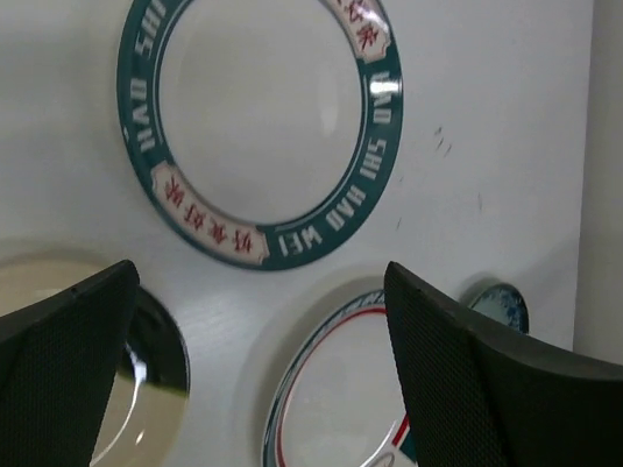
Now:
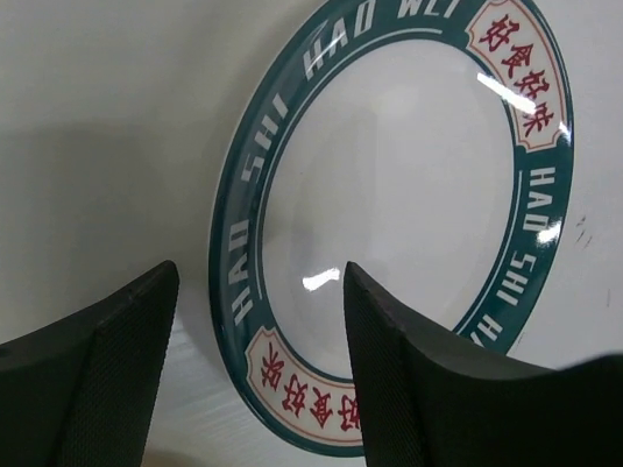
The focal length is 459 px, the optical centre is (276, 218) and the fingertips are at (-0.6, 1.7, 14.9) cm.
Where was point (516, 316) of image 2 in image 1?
[375, 187]
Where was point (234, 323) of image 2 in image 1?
[140, 148]
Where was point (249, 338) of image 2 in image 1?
[153, 164]
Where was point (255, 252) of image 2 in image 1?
[154, 108]
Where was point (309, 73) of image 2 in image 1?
out of view
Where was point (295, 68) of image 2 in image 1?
out of view
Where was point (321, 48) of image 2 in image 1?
out of view
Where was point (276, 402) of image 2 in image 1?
[178, 215]
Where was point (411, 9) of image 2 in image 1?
out of view
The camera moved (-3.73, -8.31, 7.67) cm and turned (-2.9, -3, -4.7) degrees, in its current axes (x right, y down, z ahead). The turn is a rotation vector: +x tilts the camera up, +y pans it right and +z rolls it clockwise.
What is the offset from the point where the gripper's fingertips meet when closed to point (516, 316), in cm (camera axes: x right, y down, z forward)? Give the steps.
In image 1: (375, 187)
Lens distortion: small
With the camera's turn undone = (375, 187) rotated by (2.9, 3, 4.7) degrees = (404, 172)
Disparity in y = 172 - 316 = -144 px
Pixels from centre = 172 - 218 = -46 px
Depth = (focal length * move down - pixels from centre * move ahead) / disparity = (459 * (-8.31) - (-46) * 7.67) / (-144) = (-3814.29 - (-352.82)) / (-144) = -3461.47 / (-144) = 24.0 cm
Right of the camera ~ 12.7 cm
Down from the camera ~ 5.2 cm
Offset = (right, down, depth) - fingertips = (12.7, 5.2, 24.0) - (-0.6, 1.7, 14.9) = (13.3, 3.5, 9.1) cm
Between the fingers? no
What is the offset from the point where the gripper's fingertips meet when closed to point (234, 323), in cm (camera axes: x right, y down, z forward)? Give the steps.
In image 1: (140, 148)
Lens distortion: small
With the camera's turn undone = (140, 148) rotated by (2.9, 3, 4.7) degrees = (172, 115)
Disparity in y = 115 - 323 = -208 px
Pixels from centre = 115 - 218 = -103 px
Depth = (focal length * move down - pixels from centre * move ahead) / disparity = (459 * (-8.31) - (-103) * 7.67) / (-208) = (-3814.29 - (-790.01)) / (-208) = -3024.28 / (-208) = 14.5 cm
Right of the camera = (x - centre x) * depth / focal length = (234 - 276) * 14.5 / 459 = -1.3 cm
Down from the camera = (y - centre y) * depth / focal length = (323 - 218) * 14.5 / 459 = 3.3 cm
Offset = (right, down, depth) - fingertips = (-1.3, 3.3, 14.5) - (-0.6, 1.7, 14.9) = (-0.7, 1.6, -0.4) cm
Between the fingers? yes
